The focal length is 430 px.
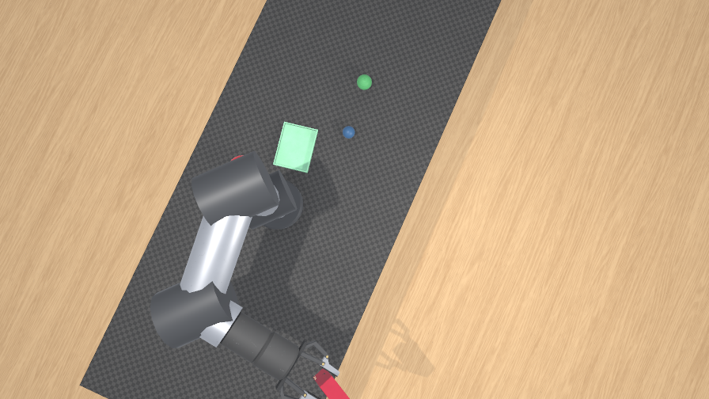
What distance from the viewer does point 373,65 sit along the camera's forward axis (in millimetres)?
1260

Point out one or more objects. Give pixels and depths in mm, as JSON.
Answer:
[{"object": "tray", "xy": [295, 147], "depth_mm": 1237}, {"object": "ball", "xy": [364, 81], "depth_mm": 1213}]

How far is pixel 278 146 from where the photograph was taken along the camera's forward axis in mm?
1231

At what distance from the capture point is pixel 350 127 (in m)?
1.21

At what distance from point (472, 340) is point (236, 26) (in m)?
1.84

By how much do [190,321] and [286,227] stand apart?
48.9cm

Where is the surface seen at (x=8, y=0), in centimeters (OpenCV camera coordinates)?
(-167.6, -96.4, 208.0)

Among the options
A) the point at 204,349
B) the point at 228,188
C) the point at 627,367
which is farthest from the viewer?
the point at 627,367

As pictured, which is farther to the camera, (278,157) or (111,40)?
(111,40)

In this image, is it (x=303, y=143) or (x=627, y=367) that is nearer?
(x=303, y=143)

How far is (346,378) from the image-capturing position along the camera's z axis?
194.2cm

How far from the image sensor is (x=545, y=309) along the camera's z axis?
6.460ft

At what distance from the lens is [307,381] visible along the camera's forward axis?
1.19 meters

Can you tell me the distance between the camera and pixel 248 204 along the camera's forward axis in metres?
0.74

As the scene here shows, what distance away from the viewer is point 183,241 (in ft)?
3.99

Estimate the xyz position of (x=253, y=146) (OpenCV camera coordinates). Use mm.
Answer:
(-291, -154, 1240)

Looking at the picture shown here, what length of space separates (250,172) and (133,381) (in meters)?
0.84

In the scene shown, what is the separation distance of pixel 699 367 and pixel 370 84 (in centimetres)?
200.5
